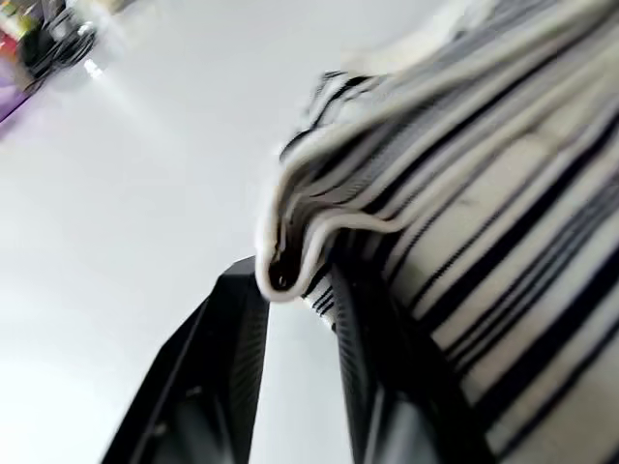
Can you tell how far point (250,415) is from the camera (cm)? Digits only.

6.4

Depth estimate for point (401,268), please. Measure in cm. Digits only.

8.3

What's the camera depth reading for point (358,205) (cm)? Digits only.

9.1

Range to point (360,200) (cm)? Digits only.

9.2

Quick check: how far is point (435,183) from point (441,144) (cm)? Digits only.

1.3

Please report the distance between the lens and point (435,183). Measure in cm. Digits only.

8.6

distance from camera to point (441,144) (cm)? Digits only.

8.8

